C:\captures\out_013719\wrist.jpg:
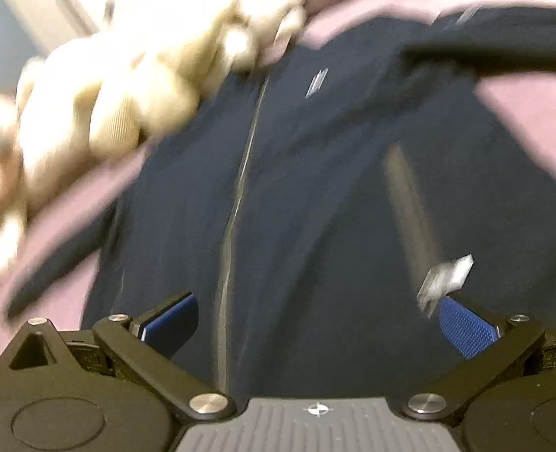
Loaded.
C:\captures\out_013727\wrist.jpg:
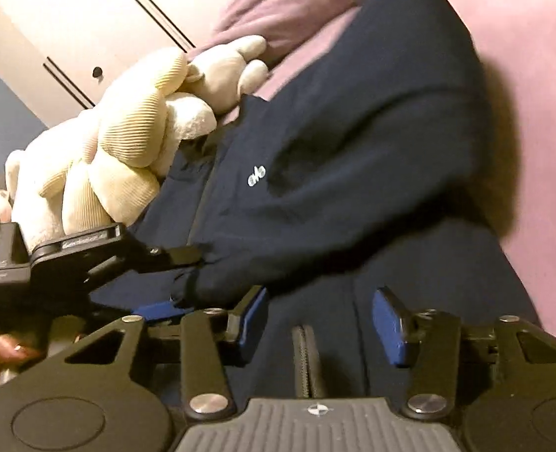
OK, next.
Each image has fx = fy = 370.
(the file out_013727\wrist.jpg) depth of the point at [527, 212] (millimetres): 155
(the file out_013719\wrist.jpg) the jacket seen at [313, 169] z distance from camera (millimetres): 371
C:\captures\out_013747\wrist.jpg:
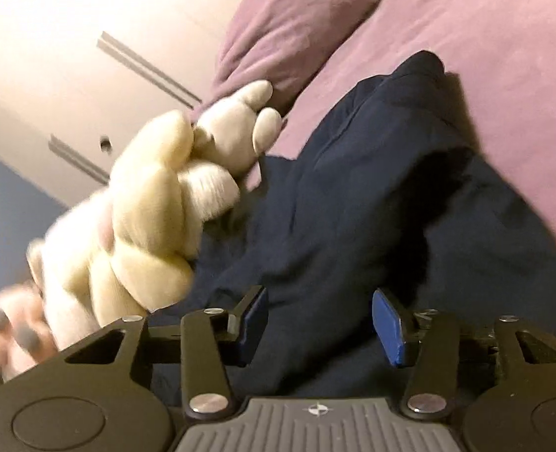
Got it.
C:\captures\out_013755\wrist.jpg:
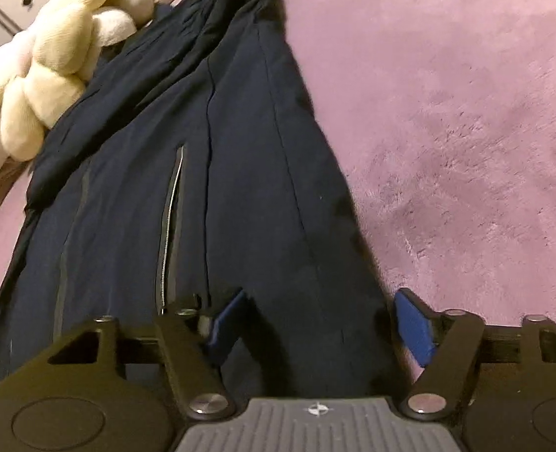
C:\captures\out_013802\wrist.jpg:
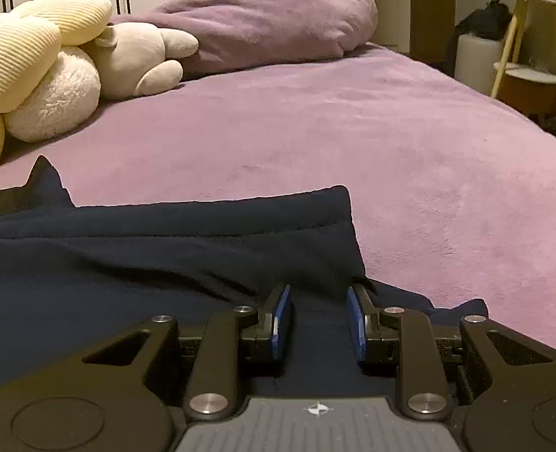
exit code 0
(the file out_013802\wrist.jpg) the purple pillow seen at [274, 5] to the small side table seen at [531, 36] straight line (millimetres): 1760
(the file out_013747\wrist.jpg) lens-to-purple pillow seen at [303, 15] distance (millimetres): 632
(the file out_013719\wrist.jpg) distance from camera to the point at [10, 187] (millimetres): 1054
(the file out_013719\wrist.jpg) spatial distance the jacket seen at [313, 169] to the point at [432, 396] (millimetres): 327
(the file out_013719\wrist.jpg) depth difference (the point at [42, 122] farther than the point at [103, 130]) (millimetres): 152
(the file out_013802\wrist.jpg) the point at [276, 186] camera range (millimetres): 270
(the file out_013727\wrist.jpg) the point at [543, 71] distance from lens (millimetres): 202
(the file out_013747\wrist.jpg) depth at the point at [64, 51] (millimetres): 1835
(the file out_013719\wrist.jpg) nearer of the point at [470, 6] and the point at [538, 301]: point at [538, 301]
